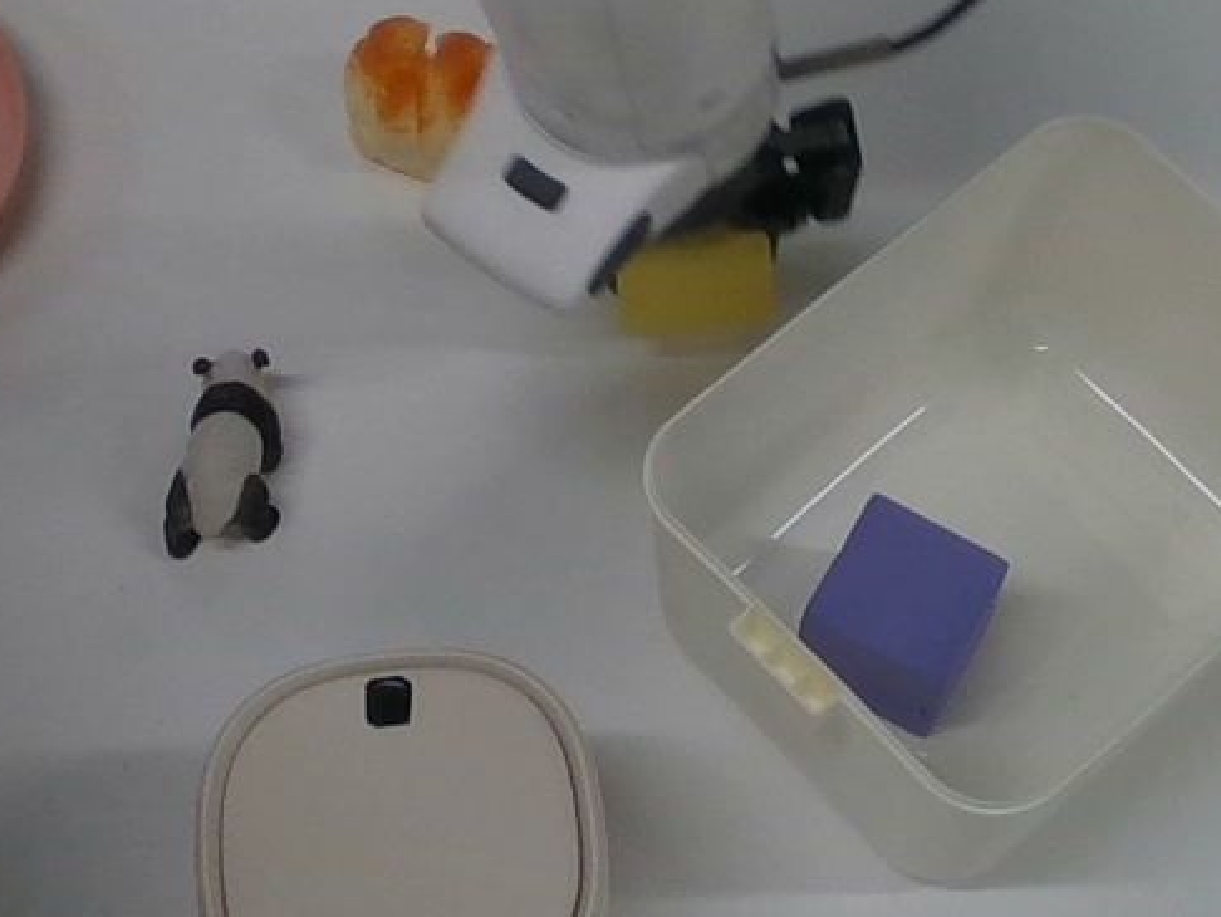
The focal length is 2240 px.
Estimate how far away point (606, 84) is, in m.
0.654
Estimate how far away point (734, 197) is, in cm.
78.7
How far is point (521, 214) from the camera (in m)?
0.722
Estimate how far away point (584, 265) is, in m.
0.719
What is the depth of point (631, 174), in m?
0.712
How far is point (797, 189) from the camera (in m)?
0.877
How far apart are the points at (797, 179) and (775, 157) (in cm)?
6.0
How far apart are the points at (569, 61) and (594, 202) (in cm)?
7.7
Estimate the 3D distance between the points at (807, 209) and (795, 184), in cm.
1.1
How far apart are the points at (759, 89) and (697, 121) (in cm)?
2.8
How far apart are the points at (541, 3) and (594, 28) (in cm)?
1.6
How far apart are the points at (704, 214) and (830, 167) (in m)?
0.068
